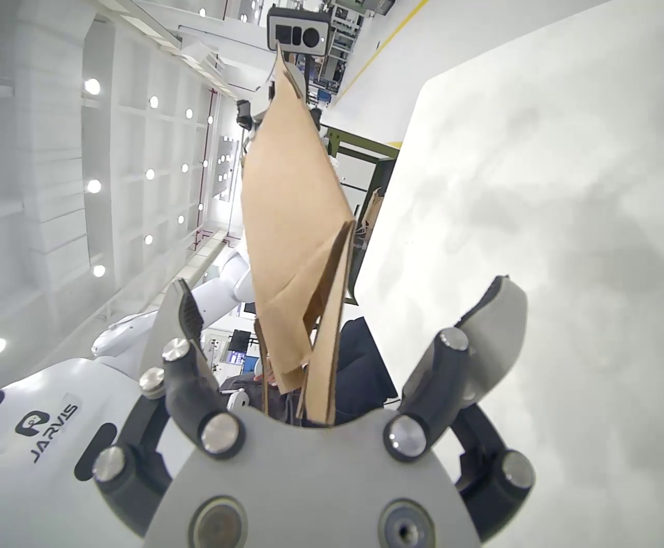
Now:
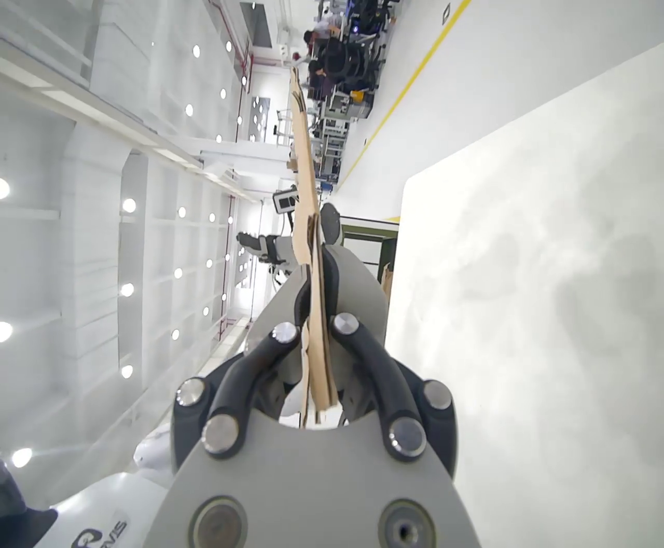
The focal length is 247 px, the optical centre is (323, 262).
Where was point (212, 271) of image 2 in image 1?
[188, 177]
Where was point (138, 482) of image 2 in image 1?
[96, 368]
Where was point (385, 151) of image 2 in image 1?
[398, 61]
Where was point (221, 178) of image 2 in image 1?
[201, 64]
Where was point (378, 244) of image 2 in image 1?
[372, 165]
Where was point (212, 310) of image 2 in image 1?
[188, 219]
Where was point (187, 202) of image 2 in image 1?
[160, 90]
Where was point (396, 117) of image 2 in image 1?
[419, 20]
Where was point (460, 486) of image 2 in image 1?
hidden
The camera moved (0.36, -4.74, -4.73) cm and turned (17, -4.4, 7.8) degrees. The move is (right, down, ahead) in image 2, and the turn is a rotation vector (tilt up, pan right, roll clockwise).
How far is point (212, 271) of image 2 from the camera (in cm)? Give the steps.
Same point in image 1: (188, 177)
Lens distortion: small
Corrected for the turn = (188, 177) rotated by (-17, 4.4, -7.8) degrees = (212, 271)
Parallax in x = 212 − 212 = 0 px, too small to triangulate
Depth ≈ 715.7 cm
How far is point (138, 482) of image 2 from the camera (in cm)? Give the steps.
Same point in image 1: (96, 368)
Lens distortion: too large to triangulate
Depth ≈ 36.2 cm
